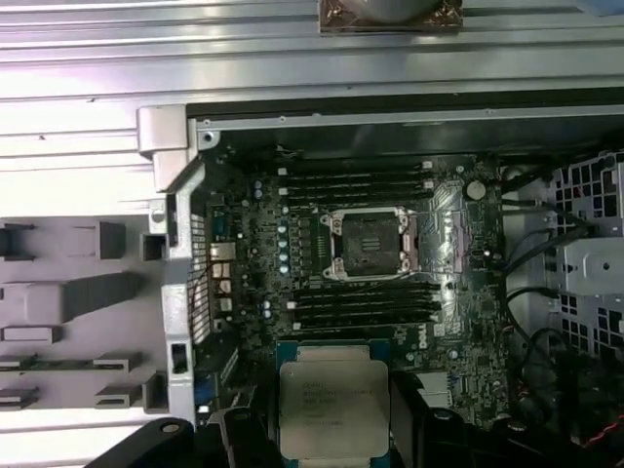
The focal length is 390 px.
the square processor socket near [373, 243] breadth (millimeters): 89
